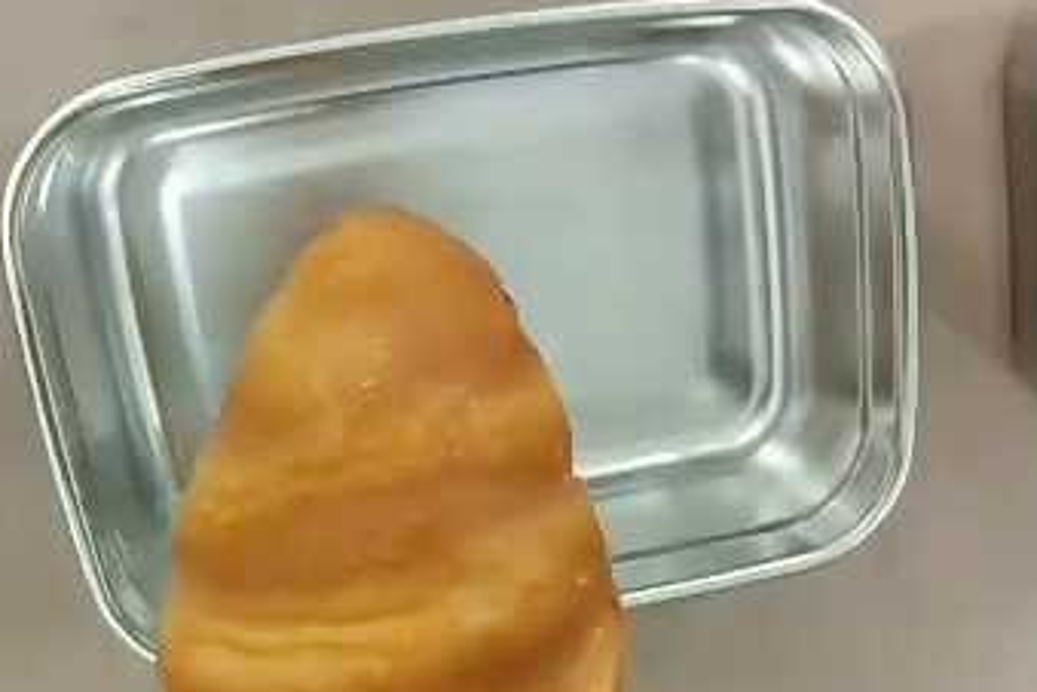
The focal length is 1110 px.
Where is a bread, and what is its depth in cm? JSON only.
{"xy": [393, 586], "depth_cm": 11.2}
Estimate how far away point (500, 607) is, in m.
0.112
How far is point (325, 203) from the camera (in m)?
0.254
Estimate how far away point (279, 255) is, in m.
0.257
